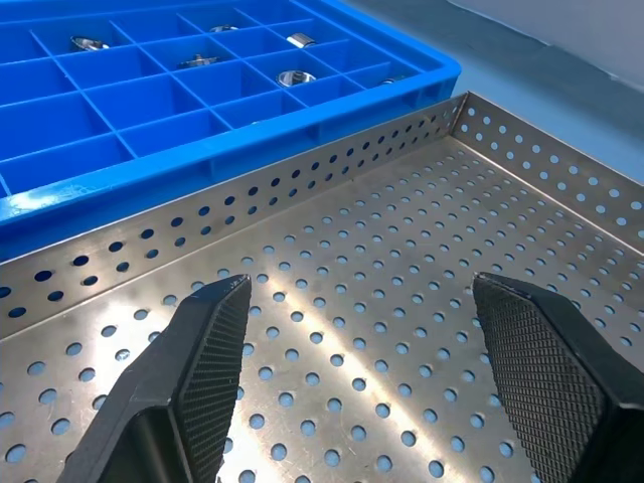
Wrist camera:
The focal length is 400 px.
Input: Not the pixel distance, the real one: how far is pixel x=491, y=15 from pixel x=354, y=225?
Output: 50.7 cm
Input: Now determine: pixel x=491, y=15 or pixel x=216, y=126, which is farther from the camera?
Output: Pixel x=491, y=15 lies farther out.
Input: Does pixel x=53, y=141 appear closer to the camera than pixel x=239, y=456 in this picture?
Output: no
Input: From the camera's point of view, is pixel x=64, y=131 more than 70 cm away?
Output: no
